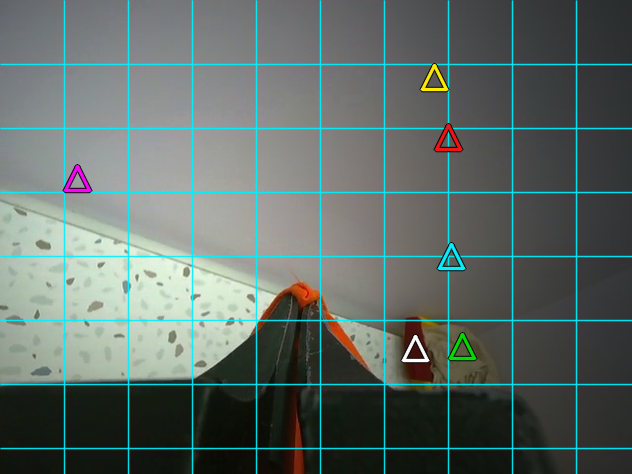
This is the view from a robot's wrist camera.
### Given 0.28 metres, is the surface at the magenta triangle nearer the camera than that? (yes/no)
No

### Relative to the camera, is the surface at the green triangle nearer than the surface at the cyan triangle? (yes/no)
No

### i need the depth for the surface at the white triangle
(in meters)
About 0.860 metres

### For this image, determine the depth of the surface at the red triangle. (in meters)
About 0.517 metres

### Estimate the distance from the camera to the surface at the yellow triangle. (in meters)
About 0.450 metres

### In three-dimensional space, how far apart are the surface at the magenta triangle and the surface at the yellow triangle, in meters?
About 0.504 metres

